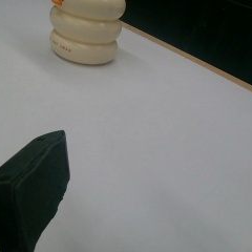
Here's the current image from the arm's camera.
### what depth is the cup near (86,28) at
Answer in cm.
30.8

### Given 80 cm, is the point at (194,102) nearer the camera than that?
Yes.

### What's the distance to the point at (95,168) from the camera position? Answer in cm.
19.3

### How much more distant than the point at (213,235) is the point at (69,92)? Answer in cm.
11.5

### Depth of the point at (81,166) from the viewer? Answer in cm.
19.3

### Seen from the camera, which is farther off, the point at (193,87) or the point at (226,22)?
point at (226,22)

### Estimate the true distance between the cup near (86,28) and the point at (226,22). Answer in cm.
146.6

